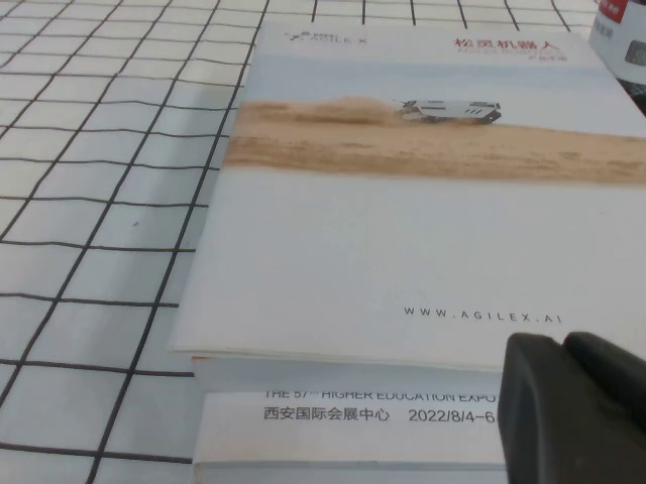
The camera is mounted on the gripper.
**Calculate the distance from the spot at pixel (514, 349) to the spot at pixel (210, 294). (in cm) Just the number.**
13.2

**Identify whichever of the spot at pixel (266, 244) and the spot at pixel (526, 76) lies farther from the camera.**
spot at pixel (526, 76)

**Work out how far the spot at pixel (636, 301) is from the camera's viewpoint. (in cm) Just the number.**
22.0

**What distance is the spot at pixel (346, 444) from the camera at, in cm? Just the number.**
20.1

